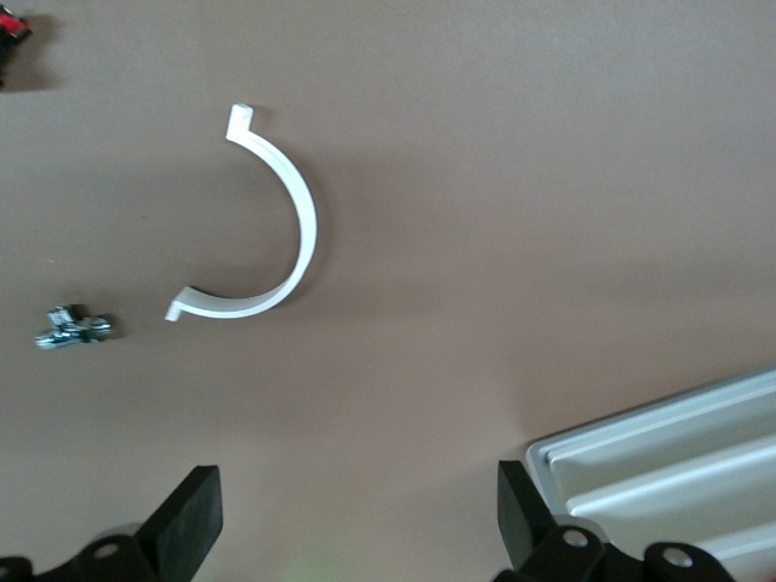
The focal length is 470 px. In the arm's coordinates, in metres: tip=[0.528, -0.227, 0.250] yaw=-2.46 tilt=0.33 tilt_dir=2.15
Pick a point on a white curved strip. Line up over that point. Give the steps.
White curved strip: at (195, 302)
Spot straight below the gripper: (389, 247)
Error right in the image: about -0.168 m
Error up in the image: about -0.043 m
Image right, in the arm's axes = (cos(yaw), sin(yaw)) = (cos(-2.46), sin(-2.46)) = (-0.777, -0.630)
Image up, in the arm's axes = (-sin(yaw), cos(yaw)) = (0.630, -0.777)
Move = error right * image right + error up * image up = -0.168 * (-0.777, -0.630) + (-0.043) * (0.630, -0.777) = (0.103, 0.139) m
Target = tip + move = (0.528, -0.227) + (0.103, 0.139) = (0.631, -0.088) m
Length of the move = sqrt(0.103^2 + 0.139^2) = 0.173 m
Lined up already (within 0.02 m)? 0.173 >= 0.02, so no
